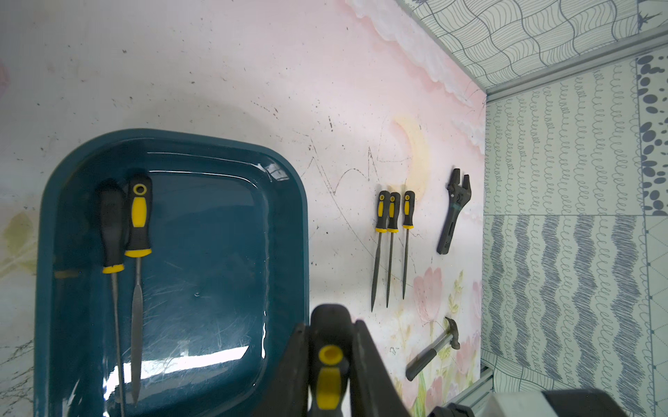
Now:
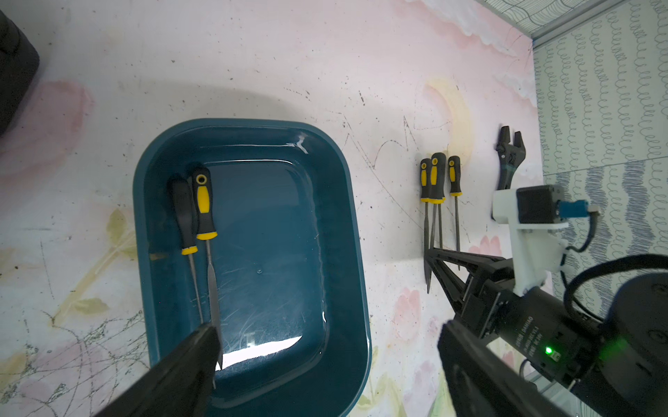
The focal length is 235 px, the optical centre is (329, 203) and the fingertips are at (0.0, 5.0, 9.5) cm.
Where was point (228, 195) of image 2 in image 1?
[171, 208]
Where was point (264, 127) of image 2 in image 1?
[223, 145]
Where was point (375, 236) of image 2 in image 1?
[327, 262]
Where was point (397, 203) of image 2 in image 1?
[353, 231]
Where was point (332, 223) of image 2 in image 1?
[283, 249]
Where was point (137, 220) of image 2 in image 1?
[42, 232]
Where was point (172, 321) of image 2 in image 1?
[78, 352]
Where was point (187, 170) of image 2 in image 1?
[125, 176]
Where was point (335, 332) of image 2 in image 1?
[273, 362]
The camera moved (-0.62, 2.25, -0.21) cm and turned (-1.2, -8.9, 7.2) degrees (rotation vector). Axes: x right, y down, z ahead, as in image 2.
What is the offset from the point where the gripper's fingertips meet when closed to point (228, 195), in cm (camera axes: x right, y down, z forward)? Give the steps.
Match in image 1: (171, 208)
Lens distortion: small
Without the rotation = (171, 208) rotated by (1.2, 8.9, -7.2) degrees = (221, 219)
Parallax in y = 219 - 195 = 24 px
Pixels from centre = 219 - 203 = 16 px
Depth = (focal length * move down - pixels from centre * move ahead) / parallax = (235 * 2.25 - 16 * (-0.21)) / 24 = (528.75 - (-3.36)) / 24 = 532.11 / 24 = 22.2 cm
Right of the camera ≈ -9.6 cm
Down from the camera ≈ -0.6 cm
Offset = (right, down, depth) - fingertips = (-9.6, -0.6, 22.2) - (0.0, 5.0, 9.5) = (-9.6, -5.6, 12.7) cm
Is that point where the fingertips would close? no
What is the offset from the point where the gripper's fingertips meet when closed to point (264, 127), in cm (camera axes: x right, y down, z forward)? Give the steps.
Match in image 1: (223, 145)
Lens distortion: small
Without the rotation = (223, 145) rotated by (1.2, 8.9, -7.2) degrees = (258, 154)
Parallax in y = 154 - 127 = 27 px
Pixels from centre = 154 - 203 = -49 px
Depth = (focal length * move down - pixels from centre * move ahead) / parallax = (235 * 2.25 - (-49) * (-0.21)) / 27 = (528.75 - 10.29) / 27 = 518.46 / 27 = 19.2 cm
Right of the camera ≈ -5.3 cm
Down from the camera ≈ -5.8 cm
Offset = (right, down, depth) - fingertips = (-5.3, -5.8, 19.2) - (0.0, 5.0, 9.5) = (-5.3, -10.8, 9.7) cm
Is that point where the fingertips would close? no
